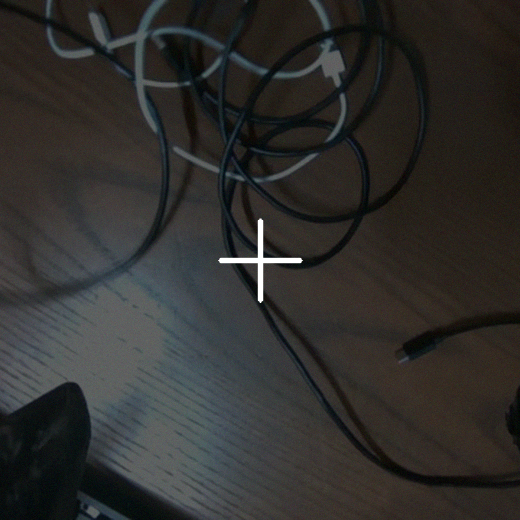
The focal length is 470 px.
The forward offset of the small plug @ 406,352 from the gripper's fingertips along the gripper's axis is 196 mm.
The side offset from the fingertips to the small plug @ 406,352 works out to 80 mm right.
